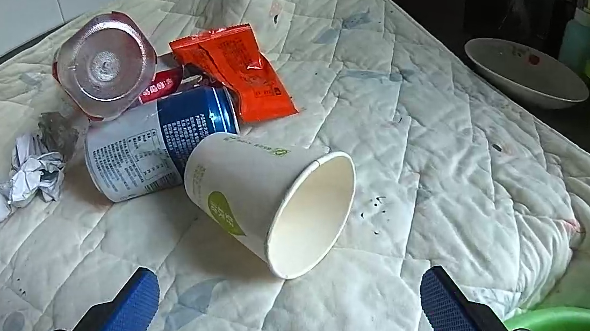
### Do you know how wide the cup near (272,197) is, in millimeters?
around 57 mm

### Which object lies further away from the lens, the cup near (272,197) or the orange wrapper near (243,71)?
the orange wrapper

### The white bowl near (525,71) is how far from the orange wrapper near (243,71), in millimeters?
around 390 mm

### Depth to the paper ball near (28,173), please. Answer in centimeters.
around 20.3 cm

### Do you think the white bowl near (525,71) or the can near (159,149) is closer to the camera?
the can

